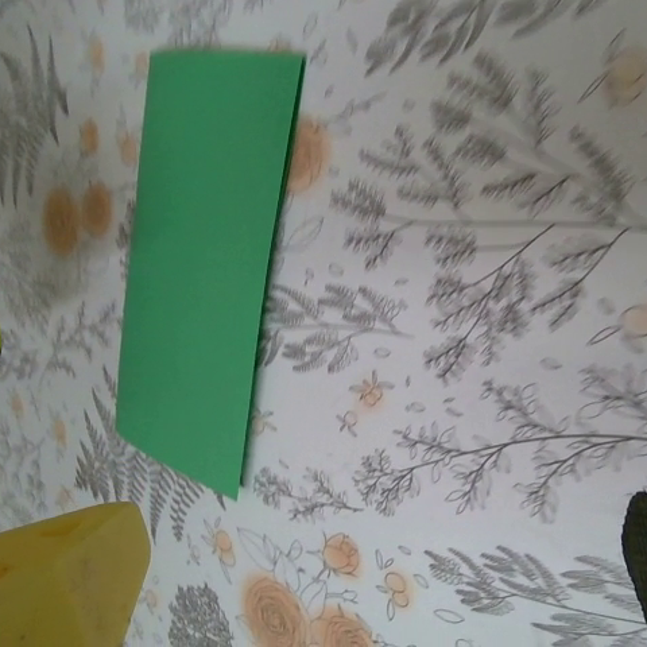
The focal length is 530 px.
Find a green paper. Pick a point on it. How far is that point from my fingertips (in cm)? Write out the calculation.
Where the fingertips would meet: at (389, 523), depth ≈ 9.3 cm
Green paper: at (221, 108), depth ≈ 22.9 cm
Forward = object depth - fingertip depth = 22.9 - 9.3 = 13.6 cm
Right of the fingertips ≈ -7.2 cm
Down from the fingertips ≈ -12.9 cm
Total distance = sqrt(forward^2 + right^2 + down^2) = sqrt(13.6^2 + (-7.2)^2 + (-12.9)^2) = 20.1 cm
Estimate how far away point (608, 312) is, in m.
0.151
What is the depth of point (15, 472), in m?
0.374
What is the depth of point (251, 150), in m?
0.221
